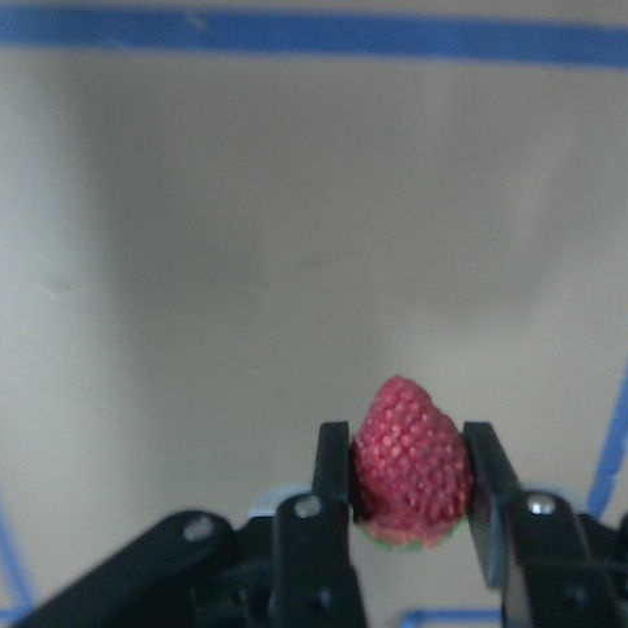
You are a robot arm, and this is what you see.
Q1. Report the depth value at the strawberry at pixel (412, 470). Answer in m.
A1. 0.130 metres

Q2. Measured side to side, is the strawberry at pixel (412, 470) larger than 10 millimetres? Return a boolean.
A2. true

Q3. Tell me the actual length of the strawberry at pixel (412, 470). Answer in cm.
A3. 3.6 centimetres

